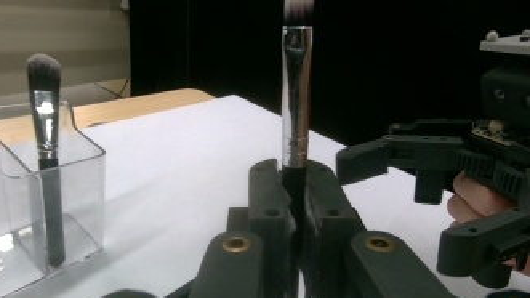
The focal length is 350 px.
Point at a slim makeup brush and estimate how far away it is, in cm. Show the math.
Position in the image: (44, 66)
Endpoints: (43, 55), (48, 263)
Size in pixels = sqrt((48 - 43)^2 + (263 - 55)^2) = 208 px
Real size: about 13.7 cm
Depth = focal length * real size / size in pixels = 350 * 13.7 / 208 = 23.1 cm
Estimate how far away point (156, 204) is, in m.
0.33
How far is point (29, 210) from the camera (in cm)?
19.9
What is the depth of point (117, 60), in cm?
167.1
